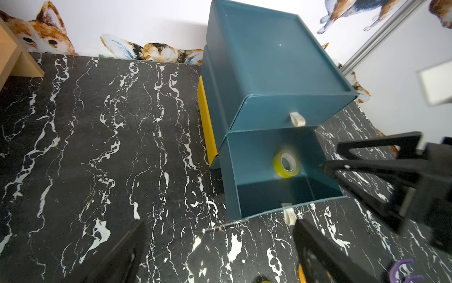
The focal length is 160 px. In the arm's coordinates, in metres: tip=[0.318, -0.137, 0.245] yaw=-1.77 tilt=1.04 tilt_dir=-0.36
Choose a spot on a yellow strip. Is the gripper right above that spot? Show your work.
Yellow strip: pixel (211, 147)
Going straight down, the gripper lands at: (187, 238)
Error right in the picture: about 0.030 m
Error up in the picture: about 0.155 m
Picture right, in the arm's axes = (cos(yaw), sin(yaw)) = (cos(-1.77), sin(-1.77)) = (-0.198, -0.980)
Picture up, in the arm's axes = (-sin(yaw), cos(yaw)) = (0.980, -0.198)
Move = error right * picture right + error up * picture up = 0.030 * (-0.198, -0.980) + 0.155 * (0.980, -0.198) = (0.146, -0.060) m
Goal = tip + move = (0.318, -0.137) + (0.146, -0.060) = (0.464, -0.197) m
Distance to move = sqrt(0.146^2 + (-0.060)^2) = 0.158 m
Lined up (within 0.02 m)? 0.158 >= 0.02, so no
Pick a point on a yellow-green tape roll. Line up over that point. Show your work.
Yellow-green tape roll: pixel (284, 154)
Going straight down, the gripper lands at: (187, 238)
Error right in the picture: about 0.171 m
Error up in the picture: about 0.132 m
Picture right, in the arm's axes = (cos(yaw), sin(yaw)) = (cos(-1.77), sin(-1.77)) = (-0.198, -0.980)
Picture up, in the arm's axes = (-sin(yaw), cos(yaw)) = (0.980, -0.198)
Move = error right * picture right + error up * picture up = 0.171 * (-0.198, -0.980) + 0.132 * (0.980, -0.198) = (0.096, -0.194) m
Goal = tip + move = (0.318, -0.137) + (0.096, -0.194) = (0.414, -0.331) m
Distance to move = sqrt(0.096^2 + (-0.194)^2) = 0.216 m
Lined up before the move (within 0.02 m)? 0.216 >= 0.02, so no
